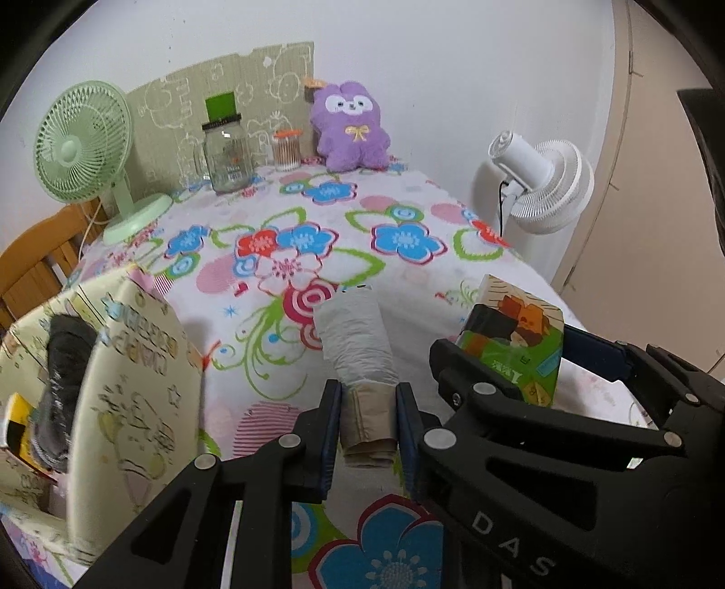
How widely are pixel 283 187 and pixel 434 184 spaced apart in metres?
0.248

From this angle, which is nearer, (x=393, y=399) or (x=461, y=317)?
(x=393, y=399)

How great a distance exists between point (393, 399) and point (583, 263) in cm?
125.8

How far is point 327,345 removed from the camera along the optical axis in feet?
0.450

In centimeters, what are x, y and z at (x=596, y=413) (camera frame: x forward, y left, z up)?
(14.9, -17.7, -7.4)

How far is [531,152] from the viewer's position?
1.578ft

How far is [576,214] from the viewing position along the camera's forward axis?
471 mm

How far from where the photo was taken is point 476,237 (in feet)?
0.990

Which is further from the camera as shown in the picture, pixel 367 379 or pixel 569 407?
pixel 569 407

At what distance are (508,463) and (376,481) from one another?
0.105m

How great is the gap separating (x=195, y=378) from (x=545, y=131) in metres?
1.041

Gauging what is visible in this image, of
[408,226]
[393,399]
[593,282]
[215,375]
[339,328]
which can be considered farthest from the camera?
[593,282]

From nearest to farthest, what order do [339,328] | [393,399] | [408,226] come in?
[393,399], [339,328], [408,226]

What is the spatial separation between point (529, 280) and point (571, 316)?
5.9 centimetres

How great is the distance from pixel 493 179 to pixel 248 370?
0.840 m

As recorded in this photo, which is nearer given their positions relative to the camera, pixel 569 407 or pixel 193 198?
pixel 569 407

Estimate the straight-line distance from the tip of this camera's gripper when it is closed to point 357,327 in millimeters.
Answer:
30

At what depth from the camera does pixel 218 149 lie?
35.4 cm

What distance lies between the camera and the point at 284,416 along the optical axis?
0.162m

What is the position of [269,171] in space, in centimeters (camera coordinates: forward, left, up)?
(48.2, 19.3, 29.3)

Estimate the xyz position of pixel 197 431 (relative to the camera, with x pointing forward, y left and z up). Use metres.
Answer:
(0.146, 0.108, -0.074)

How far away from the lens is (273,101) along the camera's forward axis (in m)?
0.425

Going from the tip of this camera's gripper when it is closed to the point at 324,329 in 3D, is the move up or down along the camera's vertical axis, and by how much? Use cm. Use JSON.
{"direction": "up", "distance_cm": 2.9}

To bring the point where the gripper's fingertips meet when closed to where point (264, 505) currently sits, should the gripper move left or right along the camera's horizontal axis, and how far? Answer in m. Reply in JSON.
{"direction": "left", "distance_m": 0.022}

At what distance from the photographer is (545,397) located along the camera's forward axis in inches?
4.08

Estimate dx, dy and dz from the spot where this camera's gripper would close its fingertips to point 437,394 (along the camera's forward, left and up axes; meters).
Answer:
(0.041, -0.047, -0.015)

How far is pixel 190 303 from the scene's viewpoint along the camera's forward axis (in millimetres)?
231
